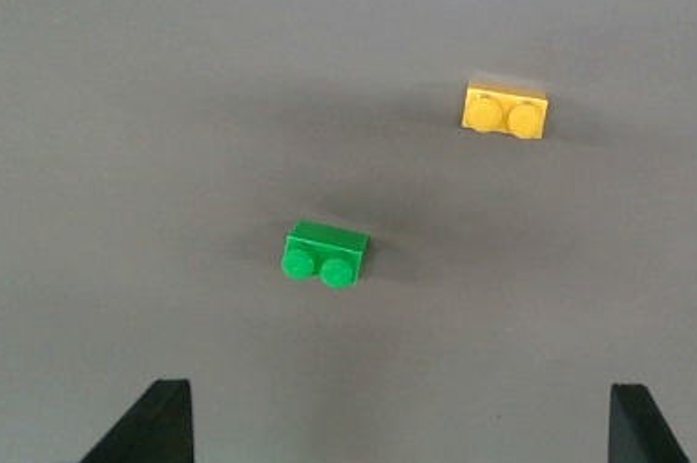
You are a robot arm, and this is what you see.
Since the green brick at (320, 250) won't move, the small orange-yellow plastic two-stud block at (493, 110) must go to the left in the image to meet it.
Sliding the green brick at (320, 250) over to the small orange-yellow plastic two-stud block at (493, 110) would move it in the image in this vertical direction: up.
